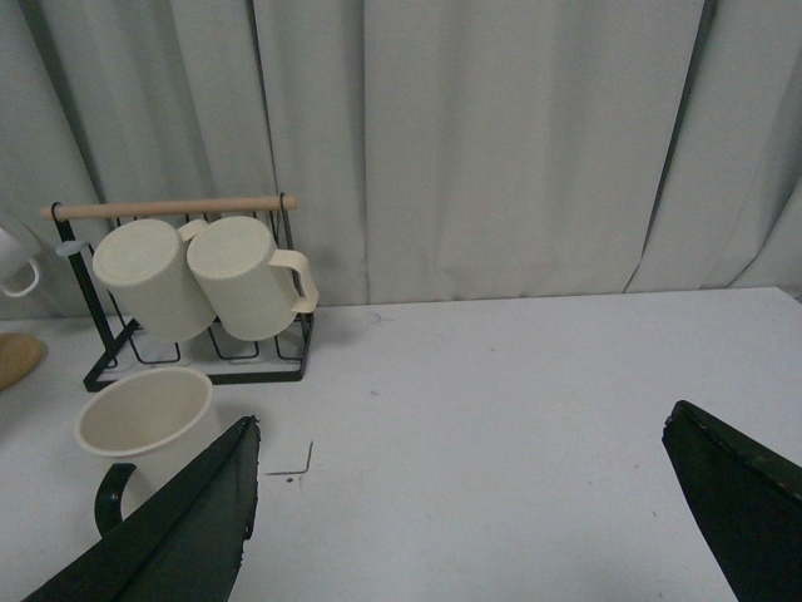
<question>How much higher or lower than the tool line is the cup near (145, 420), as seen by the wrist camera in cm?</question>
<answer>It's 21.7cm down.</answer>
<question>how far sideways is the cup near (145, 420) from the tool tip
Report lengths in cm.</question>
<answer>That's 22.1cm to the left.</answer>
<question>Depth estimate for the cup near (145, 420), please. Report lengths in cm.</question>
<answer>Roughly 41.0cm from the viewpoint.</answer>
